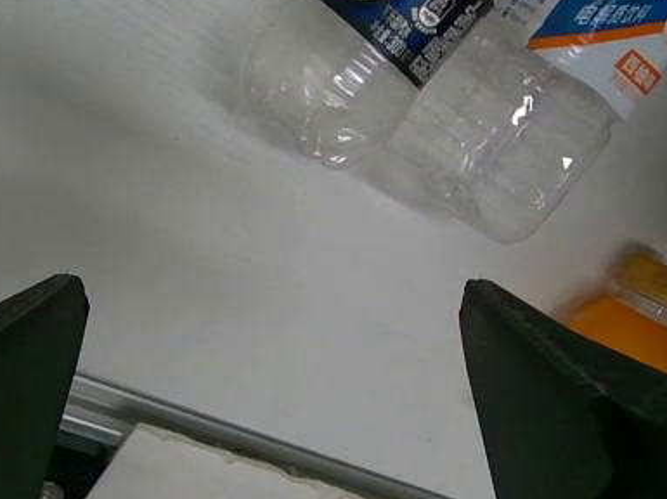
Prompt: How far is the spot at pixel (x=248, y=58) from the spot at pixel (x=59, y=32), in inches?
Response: 3.0 in.

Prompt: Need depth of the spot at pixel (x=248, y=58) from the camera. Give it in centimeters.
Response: 25.1 cm.

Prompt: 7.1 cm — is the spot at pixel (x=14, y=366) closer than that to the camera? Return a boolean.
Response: False

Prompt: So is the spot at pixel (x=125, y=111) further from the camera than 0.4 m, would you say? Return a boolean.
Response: False

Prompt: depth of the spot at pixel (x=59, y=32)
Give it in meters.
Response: 0.254 m.

